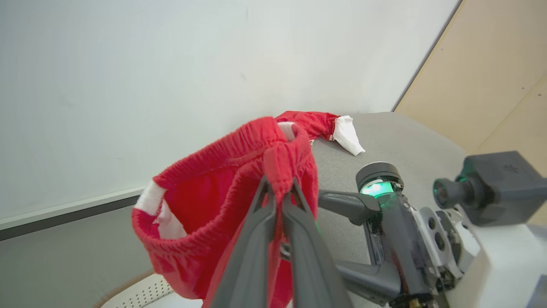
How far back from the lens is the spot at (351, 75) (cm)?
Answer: 102.0 centimetres
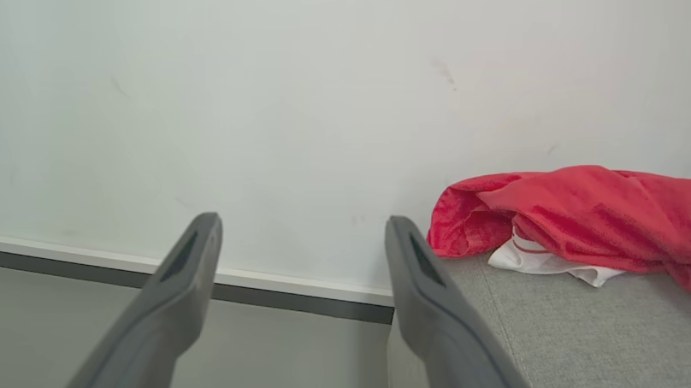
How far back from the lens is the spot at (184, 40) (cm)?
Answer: 50.8 centimetres
